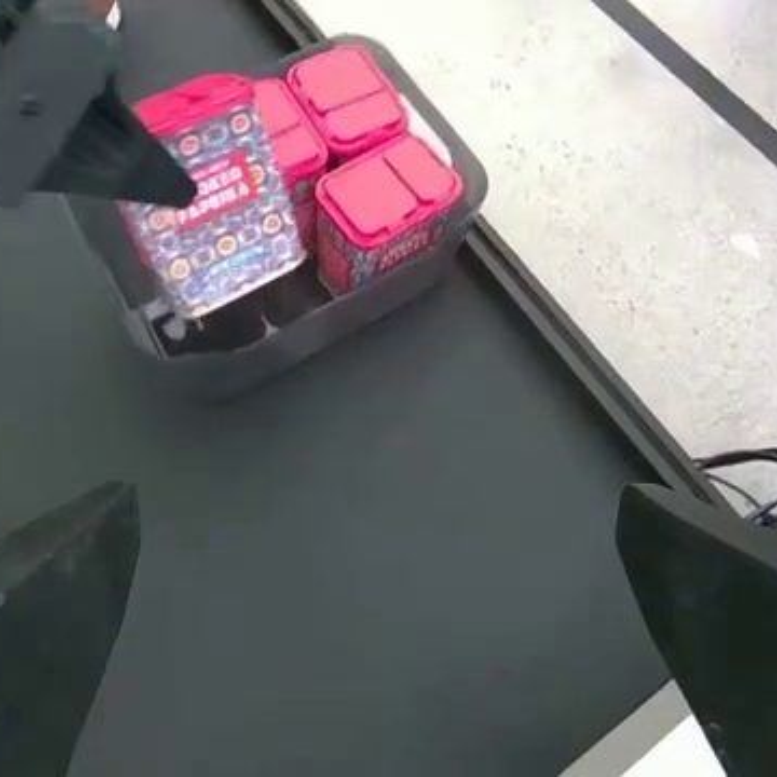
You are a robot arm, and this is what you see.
Work out where to send the fingers, relative to themselves, to reach the pink cube box seen at (206, 184).
Options: right: 6 cm, down: 3 cm and forward: 20 cm | left: 6 cm, up: 3 cm and forward: 20 cm | right: 6 cm, up: 3 cm and forward: 20 cm | left: 6 cm, down: 3 cm and forward: 20 cm
left: 6 cm, up: 3 cm and forward: 20 cm
gripper to the grey bin seen at (268, 344): go left or go right?
Options: left | right
left
